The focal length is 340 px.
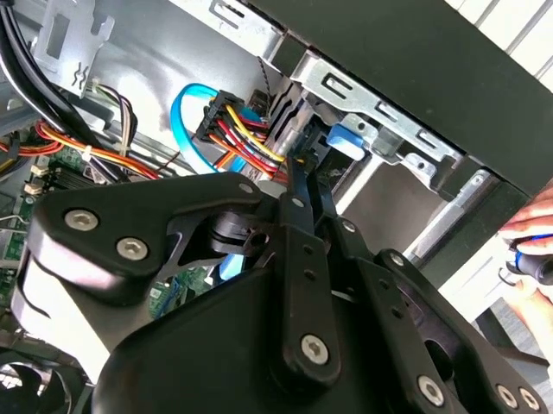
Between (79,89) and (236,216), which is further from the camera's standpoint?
(79,89)

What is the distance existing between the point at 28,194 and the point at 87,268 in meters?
0.305

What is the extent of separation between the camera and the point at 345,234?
0.385ft

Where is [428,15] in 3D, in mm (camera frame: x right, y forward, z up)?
(53, 117, 65)

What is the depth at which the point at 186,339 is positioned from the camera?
6.2 centimetres

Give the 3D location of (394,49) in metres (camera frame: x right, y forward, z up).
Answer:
(0.042, 0.121, 0.056)

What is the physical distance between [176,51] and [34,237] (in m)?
0.247

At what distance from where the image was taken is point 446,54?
0.123m

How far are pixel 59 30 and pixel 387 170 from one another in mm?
241

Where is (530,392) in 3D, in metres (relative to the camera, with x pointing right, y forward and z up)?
(0.061, 0.081, -0.045)

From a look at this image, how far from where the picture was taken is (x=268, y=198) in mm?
121

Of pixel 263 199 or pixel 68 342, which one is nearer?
pixel 68 342

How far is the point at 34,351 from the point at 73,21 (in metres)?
0.313

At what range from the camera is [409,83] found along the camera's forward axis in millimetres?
127

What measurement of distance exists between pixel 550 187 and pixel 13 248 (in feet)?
1.793

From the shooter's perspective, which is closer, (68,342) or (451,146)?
(68,342)

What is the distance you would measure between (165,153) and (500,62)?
265 millimetres

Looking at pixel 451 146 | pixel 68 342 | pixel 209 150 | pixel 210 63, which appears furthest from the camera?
pixel 209 150

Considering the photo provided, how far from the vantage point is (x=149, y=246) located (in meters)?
0.074

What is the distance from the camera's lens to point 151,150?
1.026 feet

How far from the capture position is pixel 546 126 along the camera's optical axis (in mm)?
138

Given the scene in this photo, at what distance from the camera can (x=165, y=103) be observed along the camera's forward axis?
29.4cm

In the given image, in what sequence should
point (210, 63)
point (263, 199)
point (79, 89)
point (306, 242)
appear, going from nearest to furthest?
point (306, 242) → point (263, 199) → point (79, 89) → point (210, 63)
